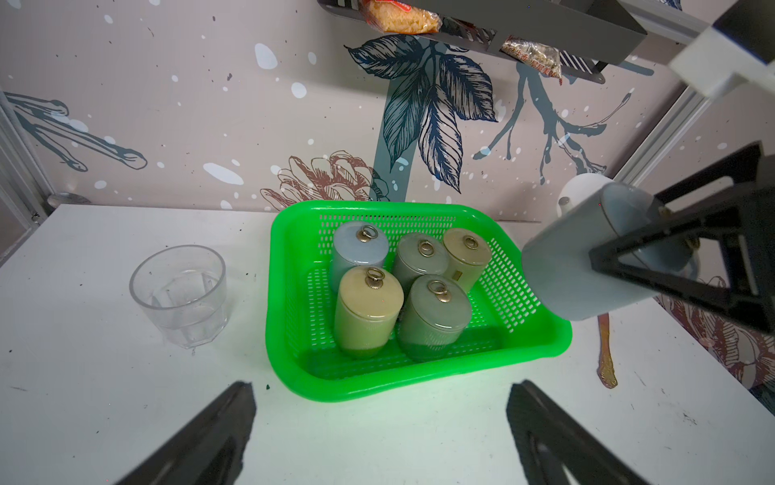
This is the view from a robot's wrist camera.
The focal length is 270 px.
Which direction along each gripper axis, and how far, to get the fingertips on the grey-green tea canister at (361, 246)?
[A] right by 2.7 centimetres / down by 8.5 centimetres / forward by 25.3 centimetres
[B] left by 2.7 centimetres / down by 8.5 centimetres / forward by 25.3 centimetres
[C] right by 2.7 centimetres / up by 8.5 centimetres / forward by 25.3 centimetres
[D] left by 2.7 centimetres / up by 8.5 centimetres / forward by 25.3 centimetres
[B]
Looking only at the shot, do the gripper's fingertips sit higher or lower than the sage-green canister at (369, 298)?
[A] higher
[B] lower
[B]
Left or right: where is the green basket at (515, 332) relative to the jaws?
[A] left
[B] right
[B]
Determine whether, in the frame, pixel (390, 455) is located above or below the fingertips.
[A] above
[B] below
[B]
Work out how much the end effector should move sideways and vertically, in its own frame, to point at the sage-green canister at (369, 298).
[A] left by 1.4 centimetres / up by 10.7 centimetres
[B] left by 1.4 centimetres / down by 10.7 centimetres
[B]
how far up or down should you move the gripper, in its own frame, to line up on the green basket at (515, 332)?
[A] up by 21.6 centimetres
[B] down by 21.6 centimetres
[B]
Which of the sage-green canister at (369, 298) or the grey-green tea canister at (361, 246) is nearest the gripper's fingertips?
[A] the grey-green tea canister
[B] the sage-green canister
[B]
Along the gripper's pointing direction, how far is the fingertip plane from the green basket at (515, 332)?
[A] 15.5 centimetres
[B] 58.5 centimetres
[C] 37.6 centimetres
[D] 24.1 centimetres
[D]
